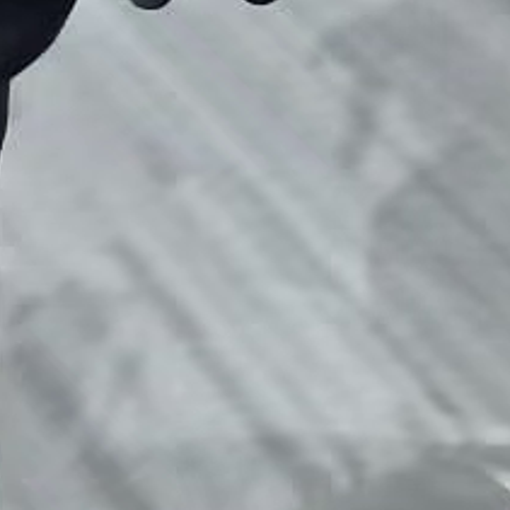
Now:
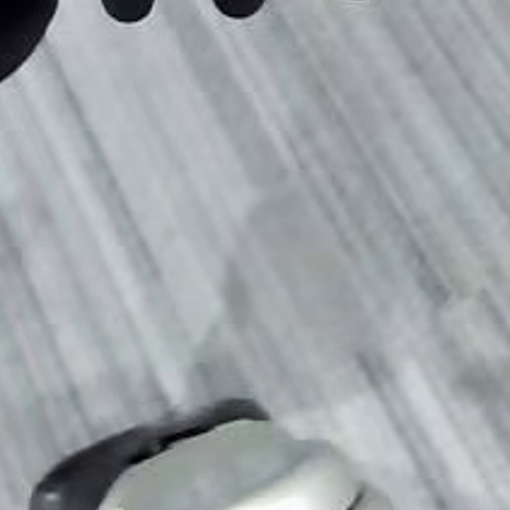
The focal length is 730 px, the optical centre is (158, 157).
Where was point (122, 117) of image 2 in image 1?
out of view
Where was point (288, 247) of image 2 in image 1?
[53, 155]
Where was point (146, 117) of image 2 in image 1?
out of view
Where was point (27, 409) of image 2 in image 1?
out of view
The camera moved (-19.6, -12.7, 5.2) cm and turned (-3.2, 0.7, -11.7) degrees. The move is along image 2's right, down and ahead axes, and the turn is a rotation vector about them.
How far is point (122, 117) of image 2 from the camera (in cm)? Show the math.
In image 1: out of view, so can't triangulate
Estimated depth ≈ 63.2 cm
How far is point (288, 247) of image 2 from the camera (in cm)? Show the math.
In image 1: (53, 155)
Lens distortion: small
Corrected for the turn = (53, 155) rotated by (3.2, -0.7, 11.7) degrees = (50, 92)
Shift in x = 50 - 288 = -238 px
Pixels from centre = 50 - 158 = -108 px
Depth = (focal length · move right - pixels from centre · move ahead) / shift = (730 · (-19.6) - (-108) · 5.2) / (-238) = (-14308 - (-561.6)) / (-238) = -13746.4 / (-238) = 57.8 cm
